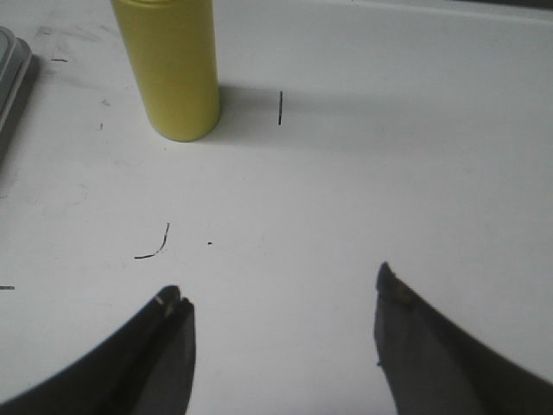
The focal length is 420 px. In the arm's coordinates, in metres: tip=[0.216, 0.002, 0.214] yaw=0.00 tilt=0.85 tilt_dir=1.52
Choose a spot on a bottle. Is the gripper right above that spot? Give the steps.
Bottle: at (168, 34)
Where the gripper would land: (270, 382)
Gap right in the image ≈ -0.063 m
Gap up in the image ≈ 0.188 m
Image right, in the arm's axes = (cos(yaw), sin(yaw)) = (cos(0.00), sin(0.00)) = (1.000, 0.000)
Image up, in the arm's axes = (-sin(yaw), cos(yaw)) = (0.000, 1.000)
Move = gap right × image right + gap up × image up = -0.063 × (1.000, 0.000) + 0.188 × (0.000, 1.000) = (-0.063, 0.188) m
New position = tip + move = (0.216, 0.002) + (-0.063, 0.188) = (0.153, 0.190) m
Length of the move = √((-0.063)² + 0.188²) = 0.198 m
Lined up (within 0.02 m)? 0.198 ≥ 0.02, so no
